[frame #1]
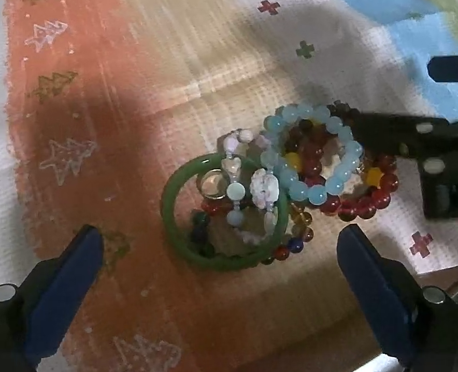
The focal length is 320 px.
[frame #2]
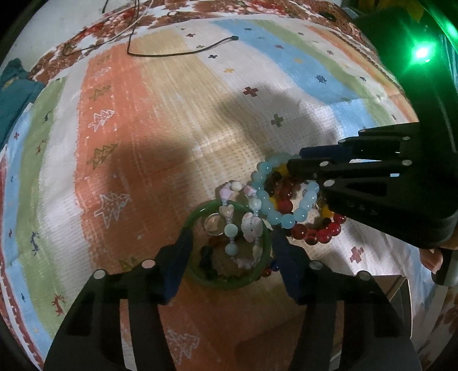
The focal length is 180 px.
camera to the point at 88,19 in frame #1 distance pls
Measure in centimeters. Maybe 23.0 centimeters.
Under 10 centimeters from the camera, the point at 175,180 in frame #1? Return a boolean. False
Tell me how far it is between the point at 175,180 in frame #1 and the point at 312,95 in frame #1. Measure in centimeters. Around 11.6 centimeters, point to point.
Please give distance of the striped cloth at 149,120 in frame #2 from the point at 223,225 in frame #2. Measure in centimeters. I get 14.2 centimeters.
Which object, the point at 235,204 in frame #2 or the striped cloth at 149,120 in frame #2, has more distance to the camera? That's the striped cloth at 149,120 in frame #2.
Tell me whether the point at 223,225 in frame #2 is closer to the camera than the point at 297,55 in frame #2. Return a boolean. True
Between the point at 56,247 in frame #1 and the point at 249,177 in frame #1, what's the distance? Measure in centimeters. About 12.8 centimeters apart.
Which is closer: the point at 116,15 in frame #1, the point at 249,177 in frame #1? The point at 249,177 in frame #1, I think.
